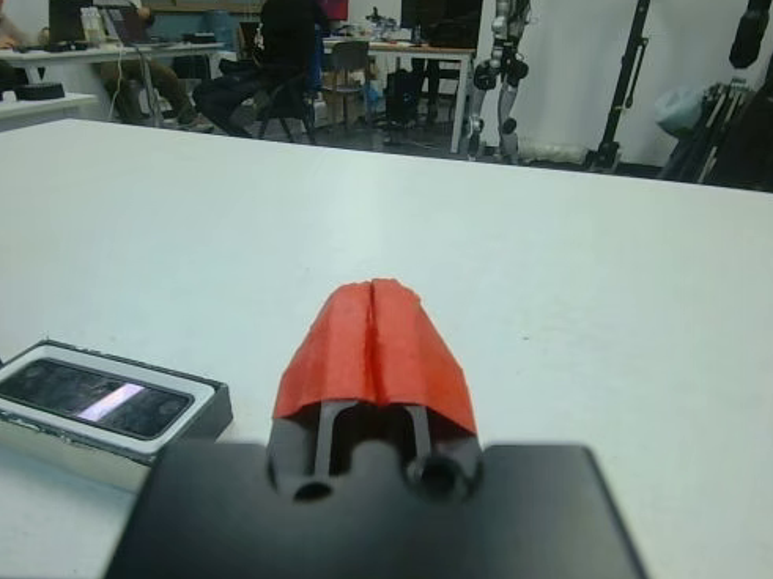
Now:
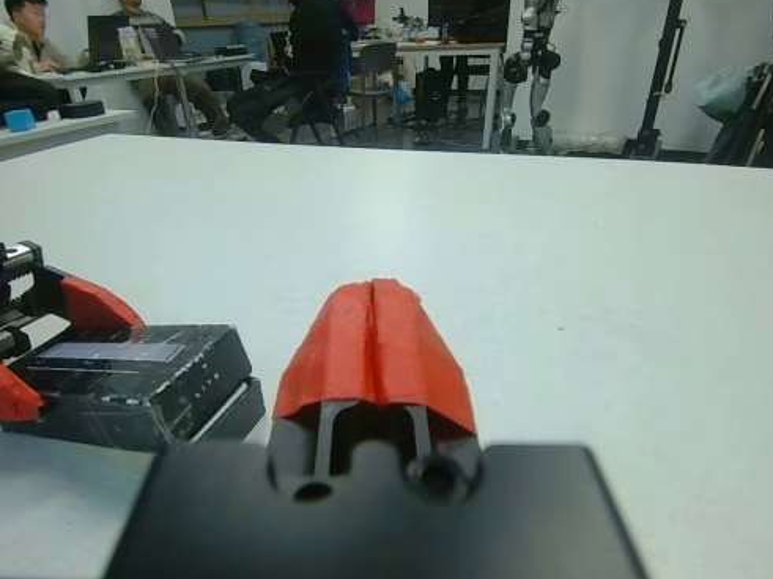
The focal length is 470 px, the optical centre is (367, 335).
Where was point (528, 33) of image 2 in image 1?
[498, 42]
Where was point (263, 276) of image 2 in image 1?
[235, 274]
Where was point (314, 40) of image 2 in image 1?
[286, 33]
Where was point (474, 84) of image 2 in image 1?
[444, 88]
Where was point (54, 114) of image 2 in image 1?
[10, 94]
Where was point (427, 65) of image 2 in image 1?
[399, 66]
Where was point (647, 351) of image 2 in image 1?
[608, 360]
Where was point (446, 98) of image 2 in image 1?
[416, 100]
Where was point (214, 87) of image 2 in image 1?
[181, 74]
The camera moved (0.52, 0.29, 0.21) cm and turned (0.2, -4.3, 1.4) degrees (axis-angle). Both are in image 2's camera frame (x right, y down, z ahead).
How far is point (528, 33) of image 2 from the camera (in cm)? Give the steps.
Same point in image 1: (498, 42)
Lens distortion: small
Corrected for the turn = (498, 42) rotated by (-0.2, 4.3, -1.4) degrees = (529, 34)
Shift in x = 529 - 528 = 1 px, too small to triangulate
Depth ~ 257.3 cm
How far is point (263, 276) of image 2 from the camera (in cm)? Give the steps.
Same point in image 1: (235, 274)
Lens distortion: small
Corrected for the turn = (235, 274) rotated by (-0.2, 4.3, -1.4) degrees = (271, 280)
Shift in x = 271 - 263 = 8 px, too small to triangulate
Depth ~ 34.7 cm
